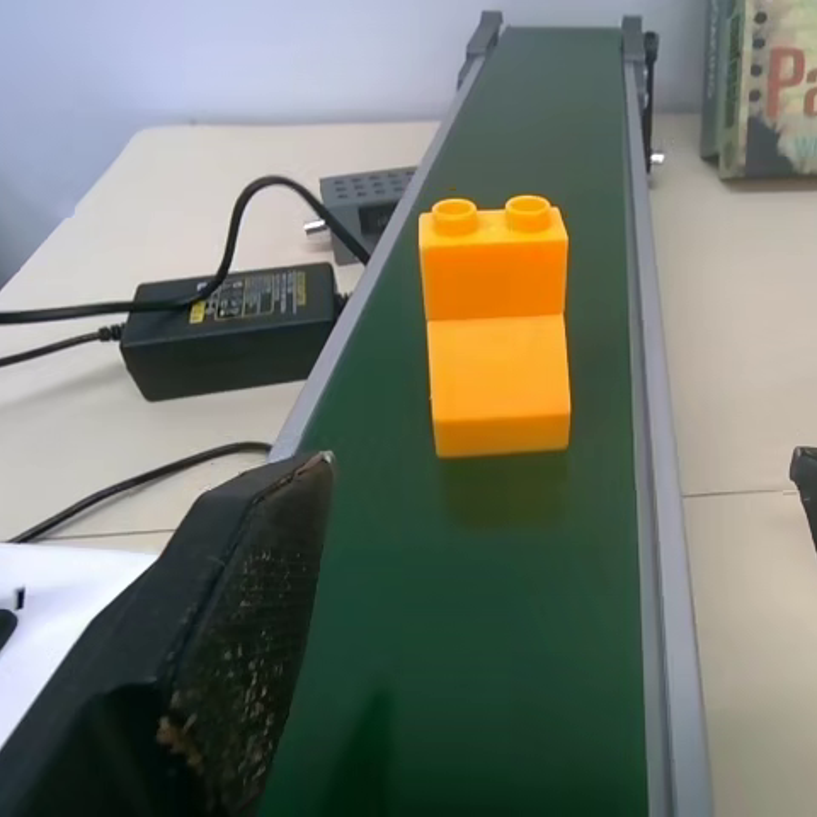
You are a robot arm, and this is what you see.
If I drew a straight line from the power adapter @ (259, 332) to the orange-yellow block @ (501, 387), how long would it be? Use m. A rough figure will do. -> 0.17m
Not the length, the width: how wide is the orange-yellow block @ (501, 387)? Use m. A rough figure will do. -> 0.03m
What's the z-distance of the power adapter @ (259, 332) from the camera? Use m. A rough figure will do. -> 0.28m
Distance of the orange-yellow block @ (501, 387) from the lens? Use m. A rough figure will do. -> 0.15m
